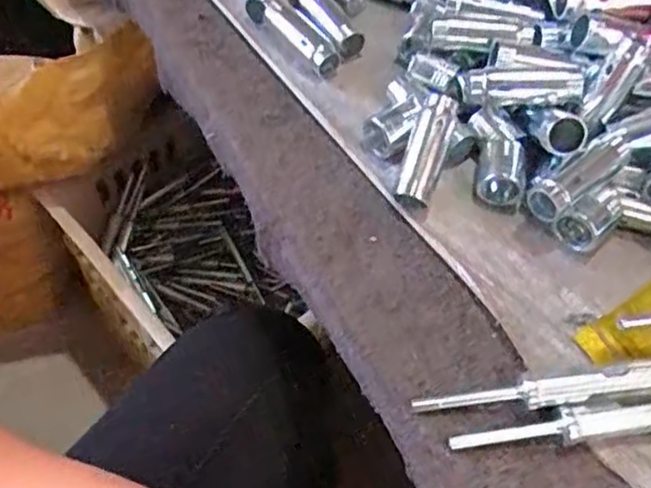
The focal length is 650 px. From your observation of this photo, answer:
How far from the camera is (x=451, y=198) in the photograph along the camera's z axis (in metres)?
0.425

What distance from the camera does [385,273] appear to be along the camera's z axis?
1.280 ft

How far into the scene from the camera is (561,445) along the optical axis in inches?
12.97

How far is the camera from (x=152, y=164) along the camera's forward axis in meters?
0.872

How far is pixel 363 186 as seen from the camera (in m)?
0.424

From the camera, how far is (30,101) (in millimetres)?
664

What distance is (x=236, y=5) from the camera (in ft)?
1.704

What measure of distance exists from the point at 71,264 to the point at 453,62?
26.91 inches

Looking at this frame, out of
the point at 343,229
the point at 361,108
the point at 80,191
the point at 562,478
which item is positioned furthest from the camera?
the point at 80,191

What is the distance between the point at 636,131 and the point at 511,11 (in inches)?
5.07

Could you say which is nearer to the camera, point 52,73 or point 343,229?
point 343,229

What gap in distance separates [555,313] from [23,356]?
0.884 meters

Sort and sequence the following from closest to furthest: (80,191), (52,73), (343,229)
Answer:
1. (343,229)
2. (52,73)
3. (80,191)

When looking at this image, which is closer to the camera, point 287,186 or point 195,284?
point 287,186

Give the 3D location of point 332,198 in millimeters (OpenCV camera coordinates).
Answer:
(4, -30, 419)

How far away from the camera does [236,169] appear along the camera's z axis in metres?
0.446

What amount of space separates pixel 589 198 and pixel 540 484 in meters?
0.172

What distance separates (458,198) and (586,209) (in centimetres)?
7.7

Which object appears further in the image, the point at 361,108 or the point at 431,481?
the point at 361,108

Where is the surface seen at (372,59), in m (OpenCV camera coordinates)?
(0.035, -0.138, 0.486)

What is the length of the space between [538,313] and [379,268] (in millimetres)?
95

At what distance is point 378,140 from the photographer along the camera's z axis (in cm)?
43.2

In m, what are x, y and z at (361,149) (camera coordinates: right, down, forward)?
(0.024, -0.064, 0.442)
